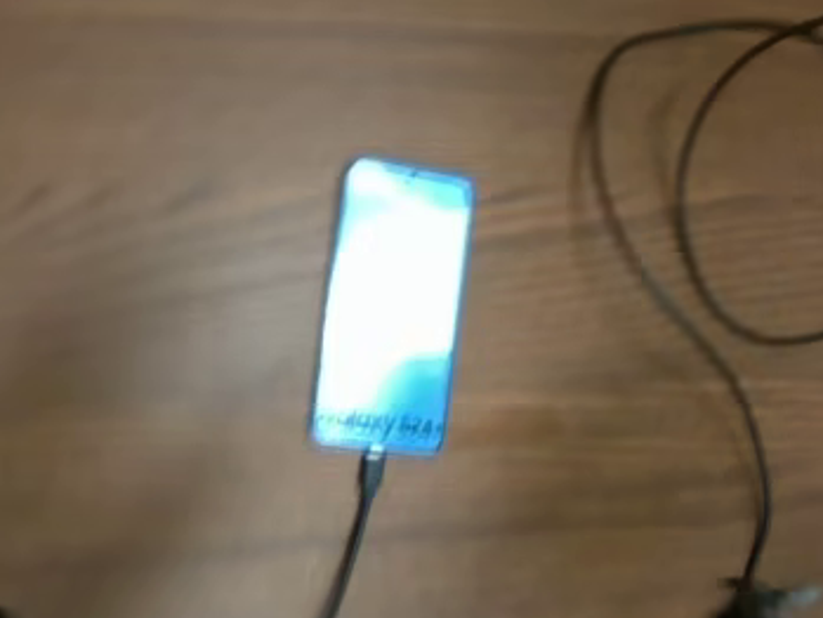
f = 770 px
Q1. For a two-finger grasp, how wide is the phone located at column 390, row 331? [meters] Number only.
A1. 0.075

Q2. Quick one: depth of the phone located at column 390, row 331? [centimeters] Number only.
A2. 42.5

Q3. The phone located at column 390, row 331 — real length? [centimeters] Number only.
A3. 15.7

